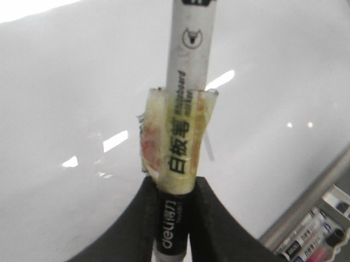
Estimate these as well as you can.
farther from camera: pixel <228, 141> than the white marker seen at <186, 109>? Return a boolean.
True
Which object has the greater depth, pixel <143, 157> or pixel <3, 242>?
Pixel <3, 242>.
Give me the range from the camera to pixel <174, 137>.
Roughly 10 cm.
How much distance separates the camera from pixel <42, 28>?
Roughly 21 cm.
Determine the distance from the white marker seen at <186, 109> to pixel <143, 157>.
Roughly 3 cm.
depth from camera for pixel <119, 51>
Roughly 24 cm.
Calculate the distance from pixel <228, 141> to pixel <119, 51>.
Roughly 16 cm.
